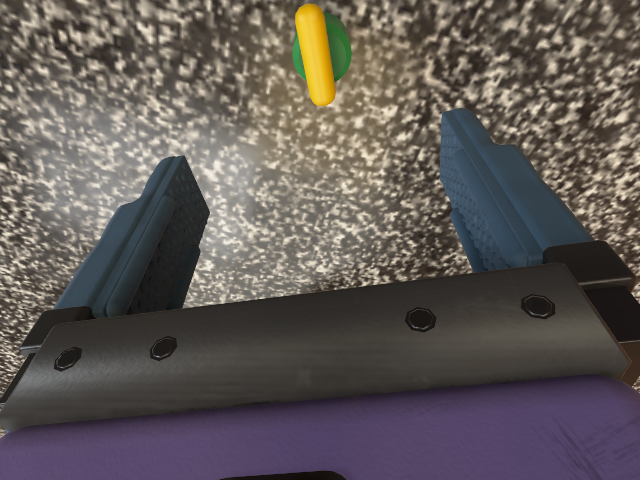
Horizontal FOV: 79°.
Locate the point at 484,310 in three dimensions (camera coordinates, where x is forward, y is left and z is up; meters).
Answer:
(0.061, -0.026, -0.011)

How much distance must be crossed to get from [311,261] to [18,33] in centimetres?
31.1

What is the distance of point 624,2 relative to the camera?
270 millimetres

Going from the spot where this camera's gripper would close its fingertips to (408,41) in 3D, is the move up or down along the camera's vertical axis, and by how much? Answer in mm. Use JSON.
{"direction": "up", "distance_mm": 117}

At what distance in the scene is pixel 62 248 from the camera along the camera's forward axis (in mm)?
418

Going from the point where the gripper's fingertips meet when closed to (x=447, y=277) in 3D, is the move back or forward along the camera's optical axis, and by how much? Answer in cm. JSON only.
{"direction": "back", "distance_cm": 8.4}

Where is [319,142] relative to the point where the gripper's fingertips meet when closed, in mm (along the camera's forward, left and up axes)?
(187, -1, 56)

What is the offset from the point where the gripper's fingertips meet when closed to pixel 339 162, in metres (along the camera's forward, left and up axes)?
(0.200, -0.019, 0.041)

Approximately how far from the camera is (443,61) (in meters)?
0.294

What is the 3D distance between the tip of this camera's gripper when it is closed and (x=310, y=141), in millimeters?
195

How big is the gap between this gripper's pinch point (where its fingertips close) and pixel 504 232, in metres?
0.081

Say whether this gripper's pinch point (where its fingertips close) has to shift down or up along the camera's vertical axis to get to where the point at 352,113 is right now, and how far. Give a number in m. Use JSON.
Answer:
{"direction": "up", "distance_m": 0.076}

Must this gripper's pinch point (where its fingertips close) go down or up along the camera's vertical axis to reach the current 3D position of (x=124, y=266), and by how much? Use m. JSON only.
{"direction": "down", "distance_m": 0.035}

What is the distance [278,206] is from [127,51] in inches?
6.91

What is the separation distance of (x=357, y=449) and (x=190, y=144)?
1.086 ft

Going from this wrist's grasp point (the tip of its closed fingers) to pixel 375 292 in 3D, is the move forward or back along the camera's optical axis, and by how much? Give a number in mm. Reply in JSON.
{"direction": "back", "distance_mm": 84}

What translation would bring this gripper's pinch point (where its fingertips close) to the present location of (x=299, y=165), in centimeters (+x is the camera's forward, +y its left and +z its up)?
(20.2, 1.7, 3.9)

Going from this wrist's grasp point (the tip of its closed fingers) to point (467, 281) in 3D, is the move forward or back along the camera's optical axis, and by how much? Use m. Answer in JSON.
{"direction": "back", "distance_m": 0.085}

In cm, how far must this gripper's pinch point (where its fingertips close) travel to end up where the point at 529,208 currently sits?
8.2

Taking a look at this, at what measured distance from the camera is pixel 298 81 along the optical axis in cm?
30.3
